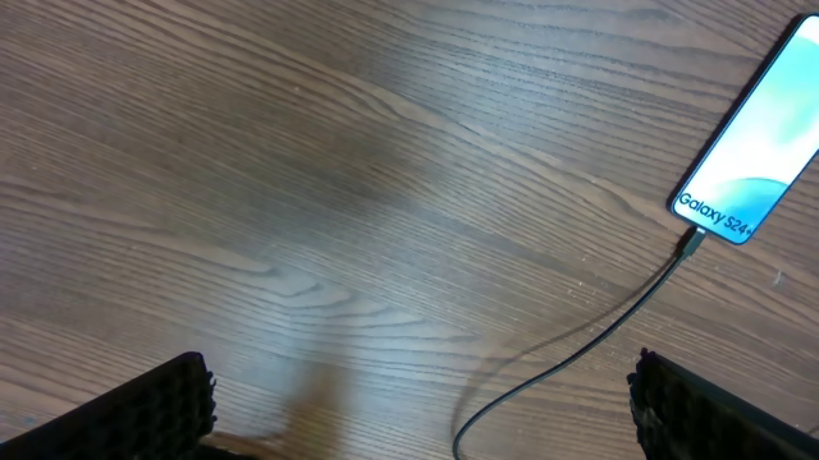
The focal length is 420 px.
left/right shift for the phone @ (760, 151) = 26.3 cm right
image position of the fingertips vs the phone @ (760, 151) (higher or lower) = lower
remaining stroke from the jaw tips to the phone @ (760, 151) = 23.3 cm
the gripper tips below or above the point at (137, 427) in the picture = above
